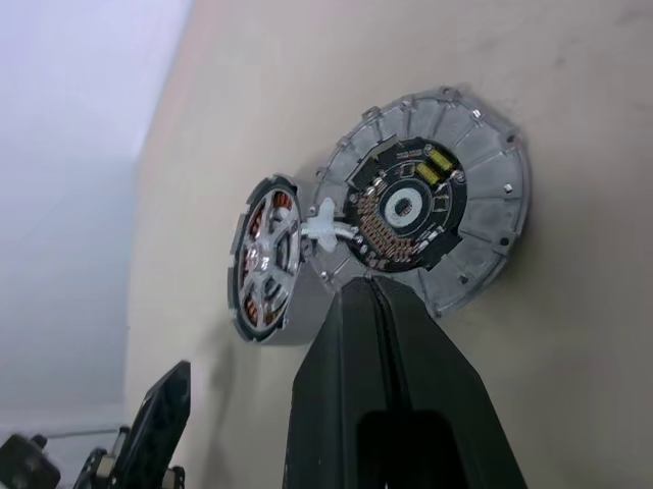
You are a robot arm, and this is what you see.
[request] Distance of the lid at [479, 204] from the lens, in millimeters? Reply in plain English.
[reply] The z-distance from the camera to the lid at [479, 204] is 119 millimeters.
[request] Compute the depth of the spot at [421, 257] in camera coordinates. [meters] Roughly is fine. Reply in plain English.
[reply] The depth of the spot at [421, 257] is 0.13 meters.
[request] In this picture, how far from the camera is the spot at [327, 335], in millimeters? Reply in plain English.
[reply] The estimated depth of the spot at [327, 335] from the camera is 74 millimeters.
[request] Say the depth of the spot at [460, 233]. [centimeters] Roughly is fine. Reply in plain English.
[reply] The distance between the lens and the spot at [460, 233] is 12 centimeters.
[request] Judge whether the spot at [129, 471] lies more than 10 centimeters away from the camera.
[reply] yes
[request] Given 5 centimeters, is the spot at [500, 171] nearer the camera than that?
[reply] no
